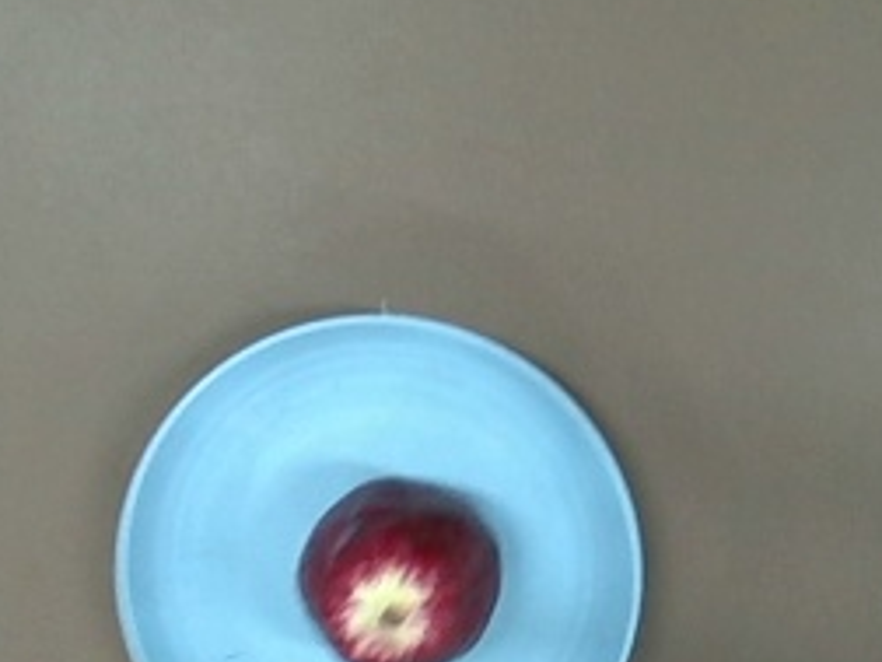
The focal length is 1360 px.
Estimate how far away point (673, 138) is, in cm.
50.8
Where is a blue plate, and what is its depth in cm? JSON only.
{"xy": [334, 404], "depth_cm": 52.5}
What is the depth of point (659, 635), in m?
0.536
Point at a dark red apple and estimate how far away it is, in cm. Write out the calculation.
Location: (404, 562)
Endpoints: (326, 637), (477, 516)
Apparent span = √((477 − 326)² + (637 − 516)²) = 193 px
Actual span ≈ 6.8 cm
Depth = focal length × actual span / apparent span = 1360 × 6.8 / 193 = 47.9 cm
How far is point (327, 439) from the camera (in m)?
0.529
